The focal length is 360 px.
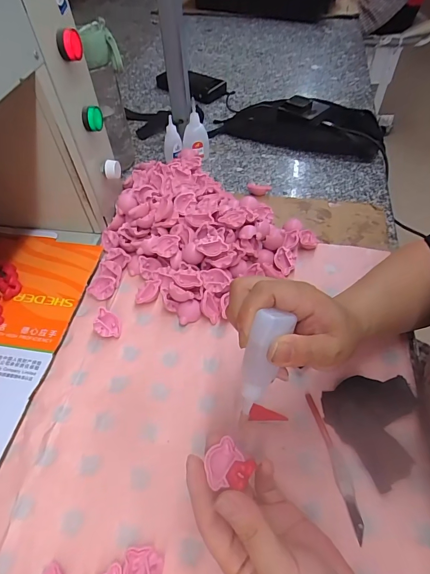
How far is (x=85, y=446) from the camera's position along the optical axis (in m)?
0.33

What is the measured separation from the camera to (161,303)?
422 mm

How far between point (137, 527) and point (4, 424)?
156 mm

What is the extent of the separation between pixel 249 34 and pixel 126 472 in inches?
41.98

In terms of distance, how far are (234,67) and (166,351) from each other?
2.457 feet

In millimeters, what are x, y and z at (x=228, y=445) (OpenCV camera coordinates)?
(10, 115, 258)

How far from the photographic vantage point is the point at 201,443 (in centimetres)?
33.1

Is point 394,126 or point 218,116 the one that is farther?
point 394,126

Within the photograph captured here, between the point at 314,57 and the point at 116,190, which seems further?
the point at 314,57

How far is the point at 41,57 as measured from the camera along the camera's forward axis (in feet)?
1.09

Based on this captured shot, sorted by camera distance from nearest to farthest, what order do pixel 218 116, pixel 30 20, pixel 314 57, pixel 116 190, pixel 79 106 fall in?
pixel 30 20 → pixel 79 106 → pixel 116 190 → pixel 218 116 → pixel 314 57

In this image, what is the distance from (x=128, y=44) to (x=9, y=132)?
751 millimetres

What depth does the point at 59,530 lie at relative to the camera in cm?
28.8

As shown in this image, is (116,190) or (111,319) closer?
(111,319)

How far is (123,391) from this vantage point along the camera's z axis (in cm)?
36.6

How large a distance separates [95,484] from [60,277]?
0.24m

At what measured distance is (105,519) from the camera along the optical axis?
11.50 inches

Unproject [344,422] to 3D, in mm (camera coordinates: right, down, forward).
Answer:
(121, 127, 335)

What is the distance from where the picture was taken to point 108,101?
1.703 feet

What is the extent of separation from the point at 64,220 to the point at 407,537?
19.64 inches

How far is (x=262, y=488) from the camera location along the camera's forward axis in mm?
269

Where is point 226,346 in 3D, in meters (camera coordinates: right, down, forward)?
(0.012, 0.066, 0.398)

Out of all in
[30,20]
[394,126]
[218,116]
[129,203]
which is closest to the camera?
[30,20]
